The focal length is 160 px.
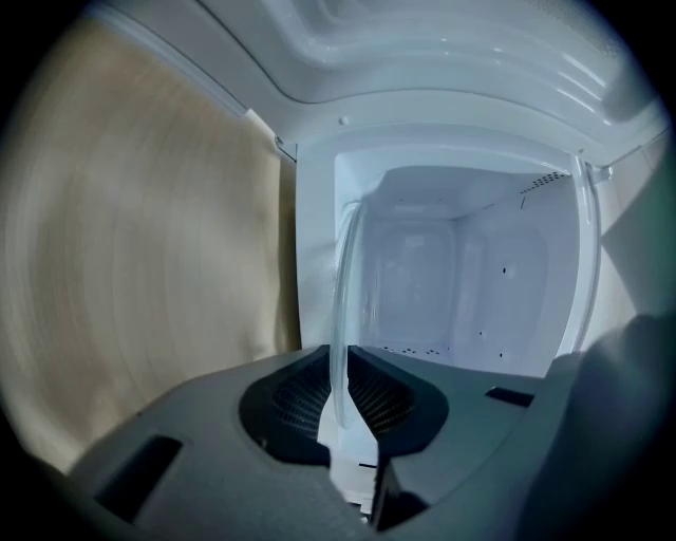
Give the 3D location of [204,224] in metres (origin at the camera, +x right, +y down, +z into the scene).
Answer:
(-0.063, -0.021, 0.061)

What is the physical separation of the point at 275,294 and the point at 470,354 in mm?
326

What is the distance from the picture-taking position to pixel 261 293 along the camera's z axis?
0.10 m

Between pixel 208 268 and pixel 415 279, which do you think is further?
pixel 415 279

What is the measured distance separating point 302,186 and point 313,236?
0.03m

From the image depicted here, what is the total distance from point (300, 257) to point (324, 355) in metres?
0.07

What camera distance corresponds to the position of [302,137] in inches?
3.09

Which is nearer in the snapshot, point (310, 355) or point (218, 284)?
point (218, 284)

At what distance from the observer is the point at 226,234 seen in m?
0.07

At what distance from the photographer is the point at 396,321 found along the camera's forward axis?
1.139ft

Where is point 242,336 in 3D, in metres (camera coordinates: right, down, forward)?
(-0.058, 0.042, 0.085)

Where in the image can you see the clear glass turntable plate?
(344, 284)

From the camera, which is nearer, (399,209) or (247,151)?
(247,151)

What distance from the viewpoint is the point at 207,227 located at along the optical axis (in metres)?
0.06

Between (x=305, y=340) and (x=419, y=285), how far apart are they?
0.957 feet

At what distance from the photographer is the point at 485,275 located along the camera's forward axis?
0.20m

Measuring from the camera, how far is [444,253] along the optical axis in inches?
11.67

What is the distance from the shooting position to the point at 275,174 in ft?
0.33
